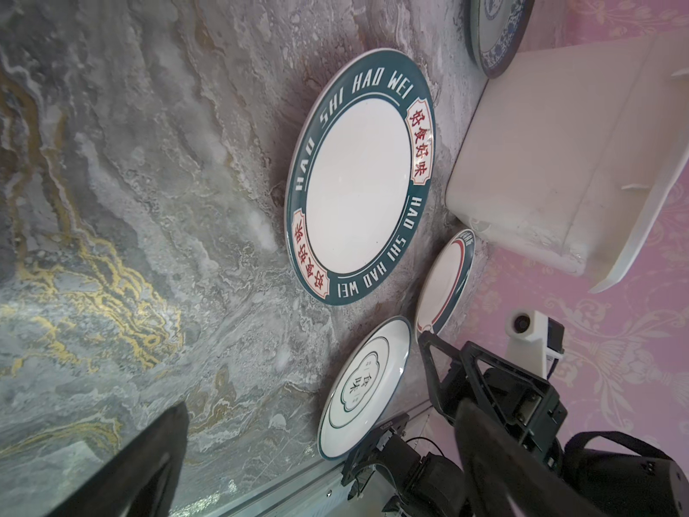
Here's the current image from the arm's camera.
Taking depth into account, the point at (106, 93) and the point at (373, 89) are 16 cm apart.
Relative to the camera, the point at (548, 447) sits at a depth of 26 cm.
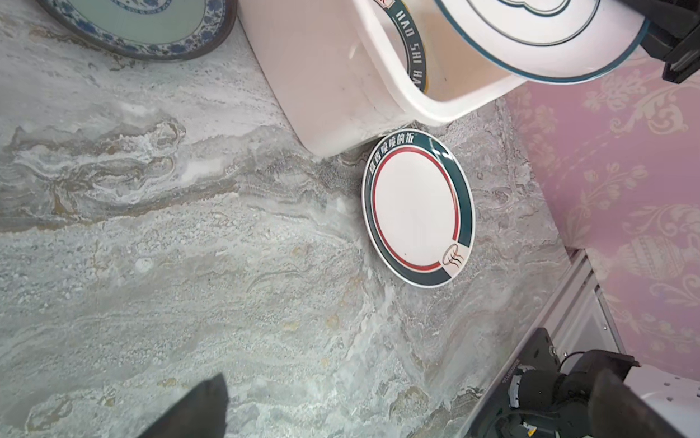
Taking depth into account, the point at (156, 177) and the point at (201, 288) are 9 cm apart.
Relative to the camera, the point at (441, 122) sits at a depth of 25 cm.
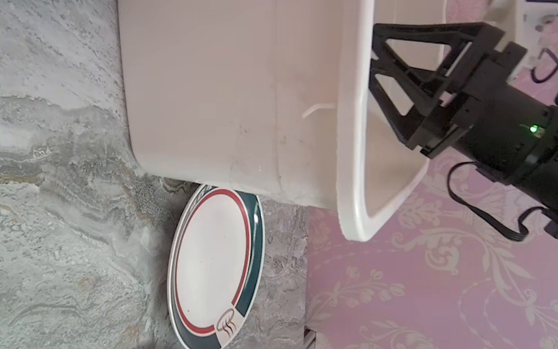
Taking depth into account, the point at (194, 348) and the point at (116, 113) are 22 cm apart.
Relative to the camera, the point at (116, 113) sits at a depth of 27 cm.
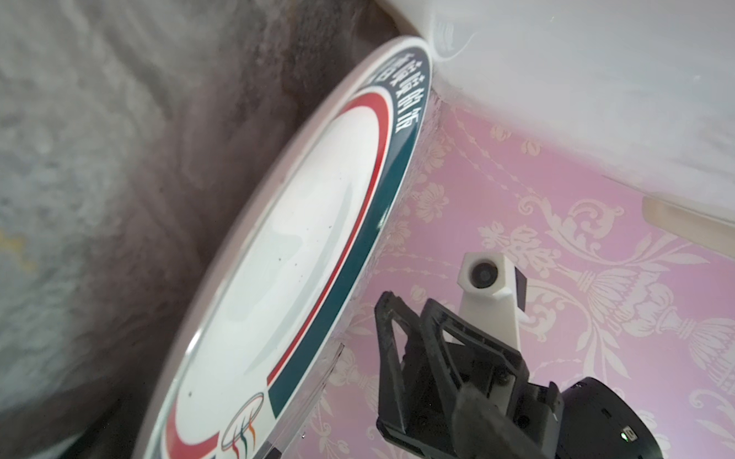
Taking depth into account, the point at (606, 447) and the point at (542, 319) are 26 cm apart.
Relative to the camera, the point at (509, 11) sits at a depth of 8 cm.
